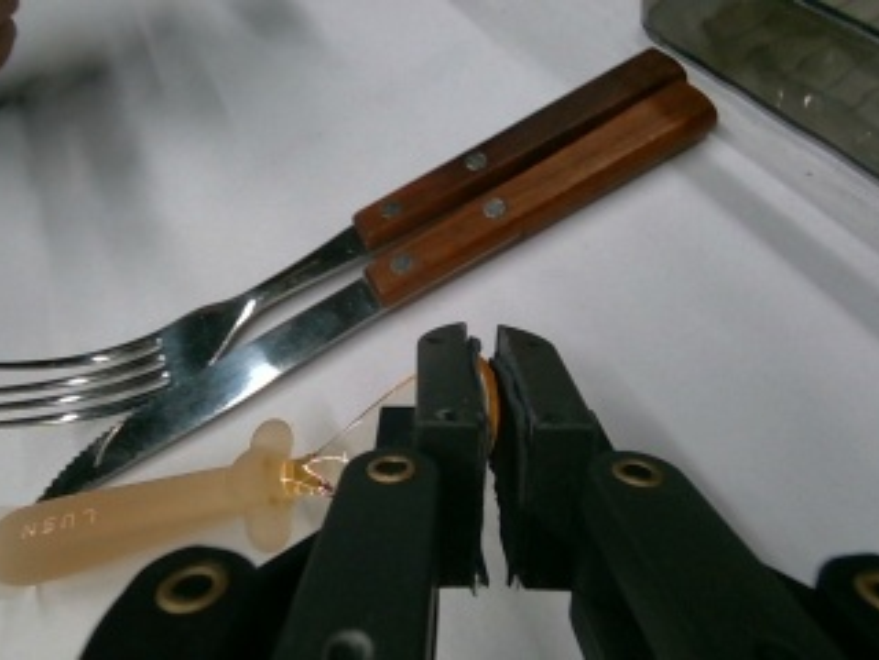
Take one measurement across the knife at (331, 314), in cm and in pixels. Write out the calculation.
Real size ≈ 19.0 cm
Endpoints: (63, 469), (703, 100)
Apparent size = √((703 - 63)² + (469 - 100)²) = 739 px
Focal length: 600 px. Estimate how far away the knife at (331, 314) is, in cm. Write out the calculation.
Distance from the camera = focal length × real size / apparent size = 600 × 19.0 / 739 = 15.4 cm
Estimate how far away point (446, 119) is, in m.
0.188
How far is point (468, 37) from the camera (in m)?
0.208
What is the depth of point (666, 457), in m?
0.119
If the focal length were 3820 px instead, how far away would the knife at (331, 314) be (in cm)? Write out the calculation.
Distance from the camera = focal length × real size / apparent size = 3820 × 19.0 / 739 = 98.2 cm
